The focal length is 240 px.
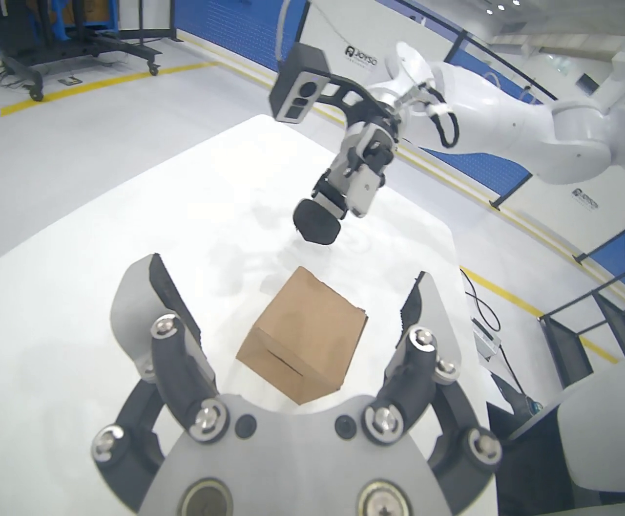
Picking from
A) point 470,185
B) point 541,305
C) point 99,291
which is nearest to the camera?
point 99,291

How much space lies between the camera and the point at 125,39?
2.108 metres

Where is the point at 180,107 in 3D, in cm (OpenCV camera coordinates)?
(-88.9, -116.4, 169.6)

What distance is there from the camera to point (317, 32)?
7.288 ft

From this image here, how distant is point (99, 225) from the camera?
255 mm

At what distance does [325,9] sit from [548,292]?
3.324 meters

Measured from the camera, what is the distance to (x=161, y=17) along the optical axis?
2396mm

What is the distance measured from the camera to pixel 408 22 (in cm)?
193.8

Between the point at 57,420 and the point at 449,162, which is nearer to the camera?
the point at 57,420

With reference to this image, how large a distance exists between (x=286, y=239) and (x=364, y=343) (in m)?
0.184

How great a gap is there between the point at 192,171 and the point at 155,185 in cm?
6.7

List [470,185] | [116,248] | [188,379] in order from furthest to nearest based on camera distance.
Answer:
[470,185] → [116,248] → [188,379]

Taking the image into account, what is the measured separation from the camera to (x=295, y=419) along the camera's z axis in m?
0.057

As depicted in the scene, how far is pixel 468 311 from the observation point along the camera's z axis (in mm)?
430

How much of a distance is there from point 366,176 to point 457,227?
7.603ft

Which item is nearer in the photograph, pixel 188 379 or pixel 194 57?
pixel 188 379

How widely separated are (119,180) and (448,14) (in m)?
3.726

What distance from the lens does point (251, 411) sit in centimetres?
5.8

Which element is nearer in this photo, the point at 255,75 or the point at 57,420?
the point at 57,420

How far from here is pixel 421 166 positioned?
268.6 cm

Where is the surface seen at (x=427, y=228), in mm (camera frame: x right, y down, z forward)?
(318, -84, 572)

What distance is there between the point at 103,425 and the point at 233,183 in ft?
1.121

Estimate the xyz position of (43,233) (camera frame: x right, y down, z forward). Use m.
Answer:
(-0.266, -0.030, 0.225)
